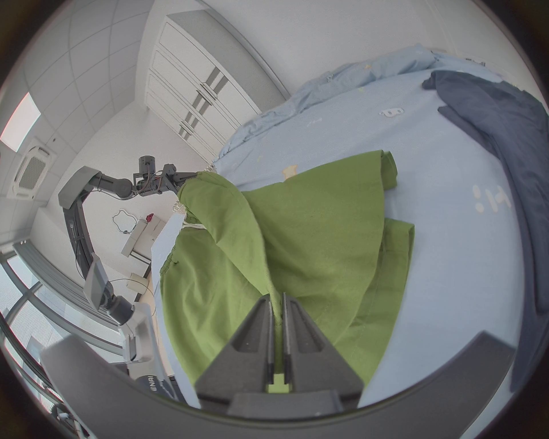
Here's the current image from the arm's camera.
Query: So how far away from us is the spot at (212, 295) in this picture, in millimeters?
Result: about 189 mm
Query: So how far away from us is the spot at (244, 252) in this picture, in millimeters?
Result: about 160 mm
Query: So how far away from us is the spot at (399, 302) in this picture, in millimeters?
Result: about 77 mm
